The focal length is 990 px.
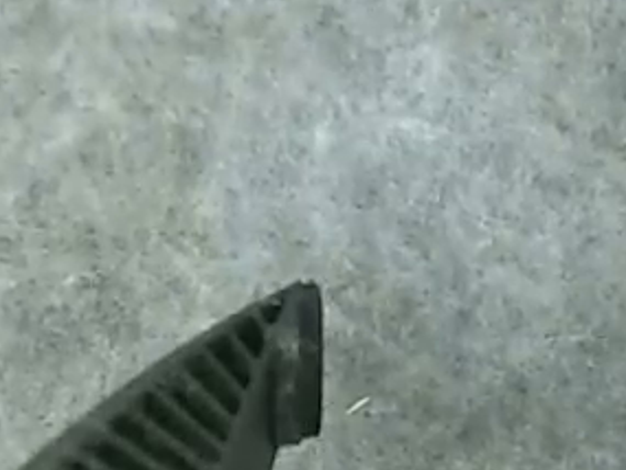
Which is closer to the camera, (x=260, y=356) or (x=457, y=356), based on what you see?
(x=260, y=356)

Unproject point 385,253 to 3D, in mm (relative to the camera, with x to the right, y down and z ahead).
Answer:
(12, 3, 161)

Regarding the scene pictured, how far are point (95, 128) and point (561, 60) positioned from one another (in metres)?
0.078

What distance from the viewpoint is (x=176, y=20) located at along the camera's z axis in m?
0.156

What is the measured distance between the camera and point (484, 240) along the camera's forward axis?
16.4cm

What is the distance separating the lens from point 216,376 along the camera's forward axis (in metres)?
0.115

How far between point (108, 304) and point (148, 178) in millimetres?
20

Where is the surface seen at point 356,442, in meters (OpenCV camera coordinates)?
(0.007, 0.033, 0.160)

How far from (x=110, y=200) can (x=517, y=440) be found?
76 millimetres

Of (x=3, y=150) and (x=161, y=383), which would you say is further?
(x=3, y=150)

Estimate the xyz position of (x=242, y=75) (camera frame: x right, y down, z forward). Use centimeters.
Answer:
(-1.1, -2.5, 15.8)

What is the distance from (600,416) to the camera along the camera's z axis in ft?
0.545

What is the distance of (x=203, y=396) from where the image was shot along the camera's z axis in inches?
4.36

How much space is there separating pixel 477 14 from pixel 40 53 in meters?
0.071

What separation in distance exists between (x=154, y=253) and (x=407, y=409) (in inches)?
1.86

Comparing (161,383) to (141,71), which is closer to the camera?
(161,383)

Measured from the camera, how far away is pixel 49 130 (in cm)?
15.3

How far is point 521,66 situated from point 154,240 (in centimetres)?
6.7

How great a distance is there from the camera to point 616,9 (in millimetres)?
168

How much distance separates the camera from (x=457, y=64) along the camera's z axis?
0.537 feet

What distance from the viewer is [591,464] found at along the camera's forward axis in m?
0.166
